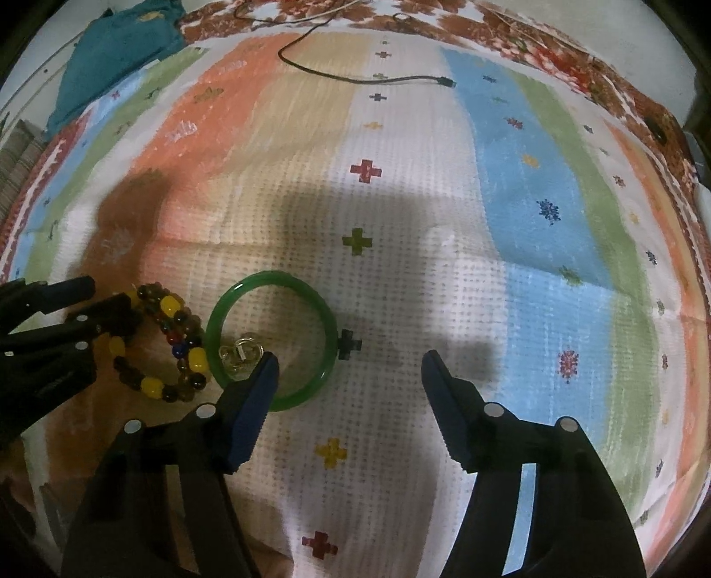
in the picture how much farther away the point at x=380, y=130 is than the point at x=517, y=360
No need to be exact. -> Depth-wise, the point at x=380, y=130 exceeds the point at x=517, y=360 by 6 cm.
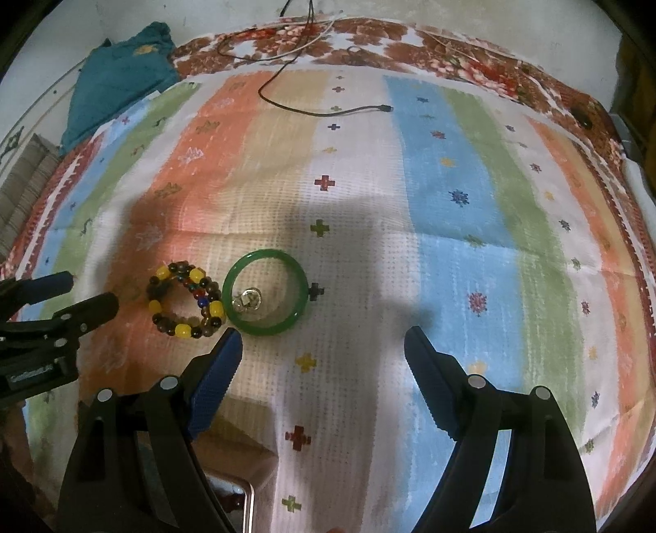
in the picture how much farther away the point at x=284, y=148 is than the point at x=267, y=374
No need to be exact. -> Depth-wise, the point at x=284, y=148 exceeds the point at x=267, y=374 by 10 cm.
